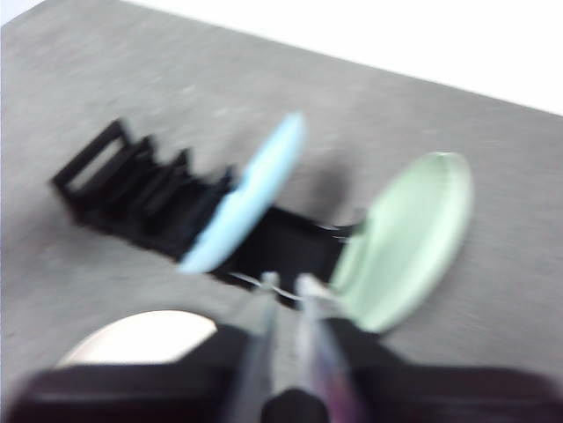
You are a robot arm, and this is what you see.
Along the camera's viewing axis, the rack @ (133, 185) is 20 in out.
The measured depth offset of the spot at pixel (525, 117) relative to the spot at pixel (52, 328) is 8 in.
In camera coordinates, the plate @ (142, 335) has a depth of 16 in.
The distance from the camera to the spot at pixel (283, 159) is 13 in.
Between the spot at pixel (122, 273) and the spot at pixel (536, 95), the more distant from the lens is the spot at pixel (536, 95).
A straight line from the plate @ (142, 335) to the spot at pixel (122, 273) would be 3 in long.
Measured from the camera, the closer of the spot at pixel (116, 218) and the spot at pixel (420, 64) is the spot at pixel (116, 218).
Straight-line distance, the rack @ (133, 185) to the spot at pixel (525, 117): 24 in.
